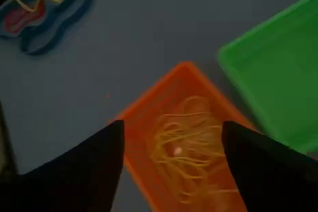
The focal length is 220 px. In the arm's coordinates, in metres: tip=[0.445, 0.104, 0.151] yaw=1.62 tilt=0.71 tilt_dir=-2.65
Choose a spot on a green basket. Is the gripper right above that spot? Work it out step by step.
Green basket: pixel (303, 82)
Where the gripper would land: (213, 142)
Offset right in the image: about 0.099 m
Offset up in the image: about 0.062 m
Image right, in the arm's axes = (cos(yaw), sin(yaw)) = (cos(1.62), sin(1.62)) = (-0.049, 0.999)
Image up, in the arm's axes = (-sin(yaw), cos(yaw)) = (-0.999, -0.049)
Move = offset right * image right + offset up * image up = 0.099 * (-0.049, 0.999) + 0.062 * (-0.999, -0.049) = (-0.067, 0.096) m
Target = tip + move = (0.445, 0.104) + (-0.067, 0.096) = (0.378, 0.200) m
Distance to move = sqrt((-0.067)^2 + 0.096^2) = 0.117 m
Lined up (within 0.02 m)? 0.117 >= 0.02, so no
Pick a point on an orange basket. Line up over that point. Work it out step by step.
Orange basket: pixel (140, 119)
Where the gripper would land: (213, 142)
Offset right in the image: about -0.079 m
Offset up in the image: about 0.026 m
Image right, in the arm's axes = (cos(yaw), sin(yaw)) = (cos(1.62), sin(1.62)) = (-0.049, 0.999)
Image up, in the arm's axes = (-sin(yaw), cos(yaw)) = (-0.999, -0.049)
Move = offset right * image right + offset up * image up = -0.079 * (-0.049, 0.999) + 0.026 * (-0.999, -0.049) = (-0.022, -0.080) m
Target = tip + move = (0.445, 0.104) + (-0.022, -0.080) = (0.423, 0.024) m
Distance to move = sqrt((-0.022)^2 + (-0.080)^2) = 0.083 m
Lined up already (within 0.02 m)? 0.083 >= 0.02, so no
